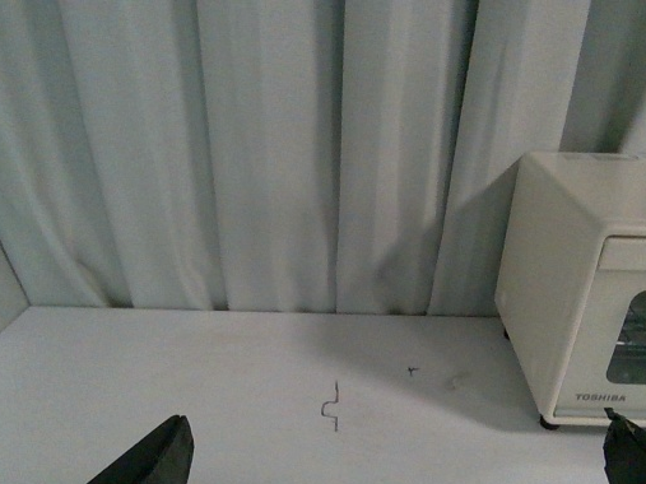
**Question:** Robot, how far forward along the approach axis is the oven @ (630, 294) from your fingertips (cm)? Format: JSON
**Answer:** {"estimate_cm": 24.0}

**Question:** Determine the left-right offset of the oven @ (630, 294) from the fingertips. Report lengths in cm. Format: JSON Use signs: + is left.
**Answer:** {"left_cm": -19.7}

